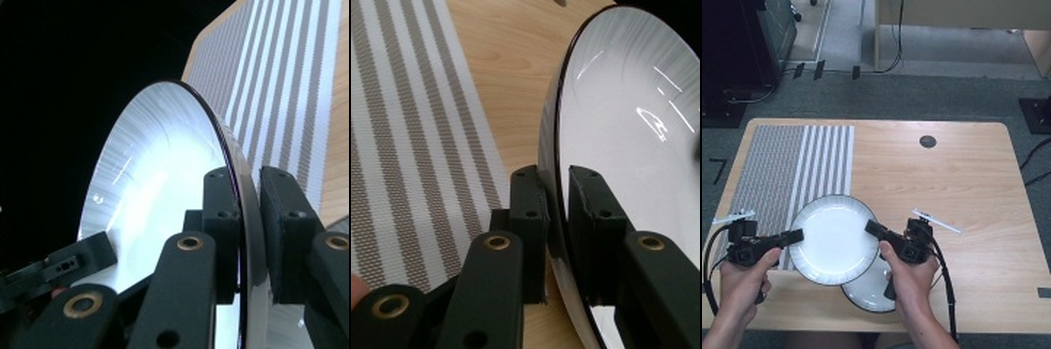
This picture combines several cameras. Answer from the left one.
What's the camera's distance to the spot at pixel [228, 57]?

about 17.6 in

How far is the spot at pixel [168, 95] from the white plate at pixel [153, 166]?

about 1.8 in

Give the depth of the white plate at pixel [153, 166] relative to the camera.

about 7.9 in

